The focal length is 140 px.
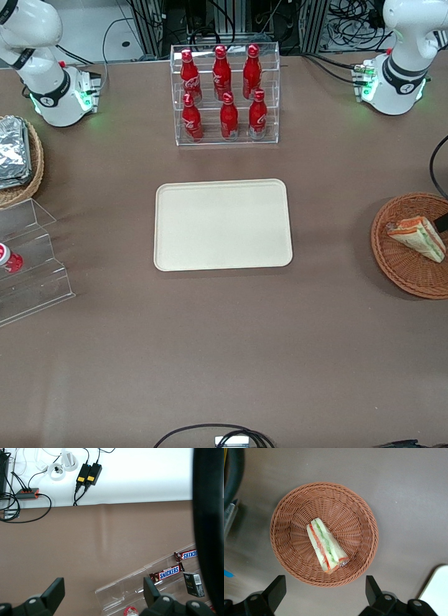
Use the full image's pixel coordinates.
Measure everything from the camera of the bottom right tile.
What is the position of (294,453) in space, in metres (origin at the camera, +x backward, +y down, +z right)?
(-0.367, -0.220, -0.116)

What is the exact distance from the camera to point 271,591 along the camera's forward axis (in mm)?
115

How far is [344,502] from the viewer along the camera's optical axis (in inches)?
14.53

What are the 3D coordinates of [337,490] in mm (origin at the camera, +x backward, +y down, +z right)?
(-329, -106, 1)

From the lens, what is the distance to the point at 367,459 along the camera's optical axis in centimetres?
35.7

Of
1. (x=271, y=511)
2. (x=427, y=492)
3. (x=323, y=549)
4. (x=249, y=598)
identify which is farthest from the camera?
(x=271, y=511)

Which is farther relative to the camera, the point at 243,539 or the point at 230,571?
the point at 230,571

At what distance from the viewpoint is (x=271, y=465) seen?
0.38 metres

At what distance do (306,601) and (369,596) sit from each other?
423 mm

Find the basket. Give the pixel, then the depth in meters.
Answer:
[364, 514], 0.345 meters

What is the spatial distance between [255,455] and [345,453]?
0.824 ft

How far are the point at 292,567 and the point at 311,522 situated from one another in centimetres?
14.8

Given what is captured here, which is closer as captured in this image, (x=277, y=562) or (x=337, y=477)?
(x=337, y=477)

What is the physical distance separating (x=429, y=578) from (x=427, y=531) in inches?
6.05

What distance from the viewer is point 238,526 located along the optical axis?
43.3 cm

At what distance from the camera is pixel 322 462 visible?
0.37 m

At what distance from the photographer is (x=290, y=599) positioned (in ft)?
1.60

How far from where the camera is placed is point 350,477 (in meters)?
0.37
